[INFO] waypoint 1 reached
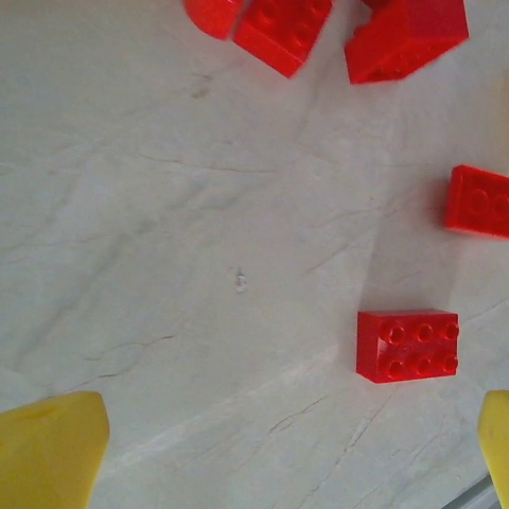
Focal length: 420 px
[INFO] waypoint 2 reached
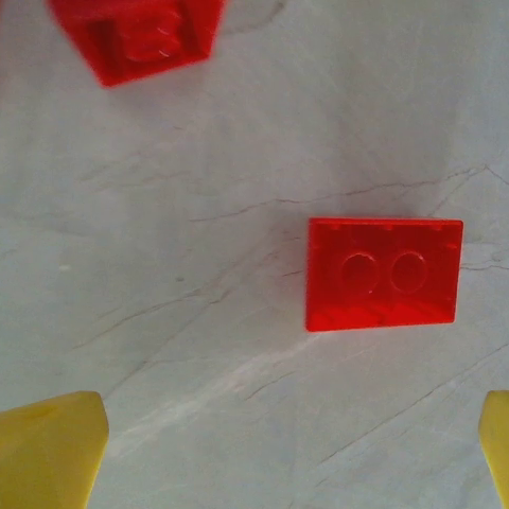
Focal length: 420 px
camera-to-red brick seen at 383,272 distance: 12.1 cm
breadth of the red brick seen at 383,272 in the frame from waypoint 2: 3.2 cm
